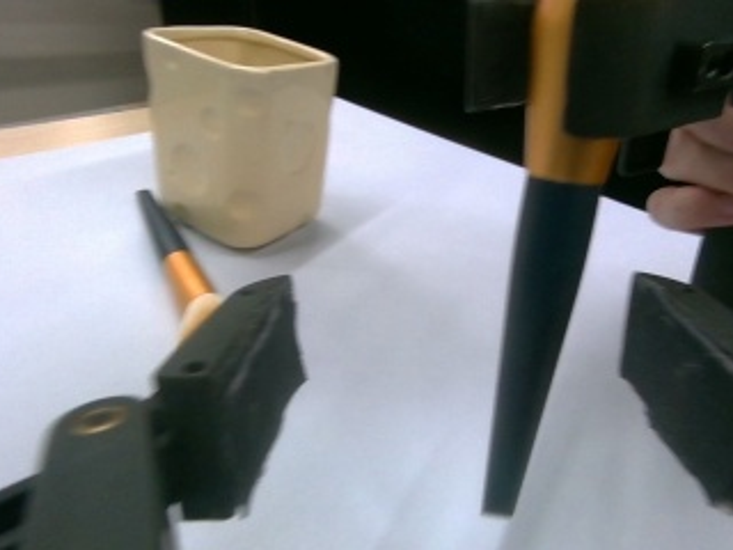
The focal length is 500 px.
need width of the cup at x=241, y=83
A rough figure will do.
10 centimetres
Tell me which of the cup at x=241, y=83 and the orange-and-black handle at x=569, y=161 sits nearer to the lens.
the orange-and-black handle
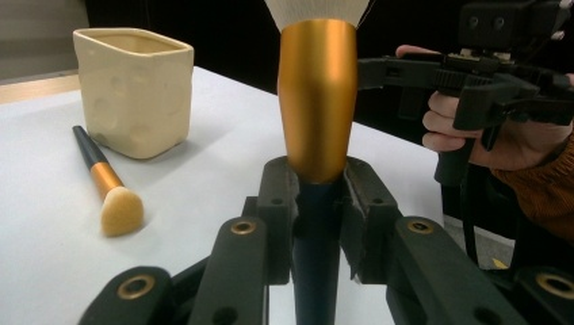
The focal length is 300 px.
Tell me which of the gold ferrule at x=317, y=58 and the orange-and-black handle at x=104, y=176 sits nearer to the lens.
the gold ferrule
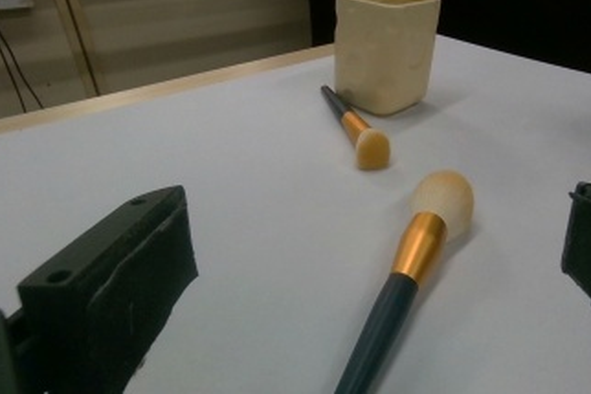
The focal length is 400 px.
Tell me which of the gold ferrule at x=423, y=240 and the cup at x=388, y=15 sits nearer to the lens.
the gold ferrule
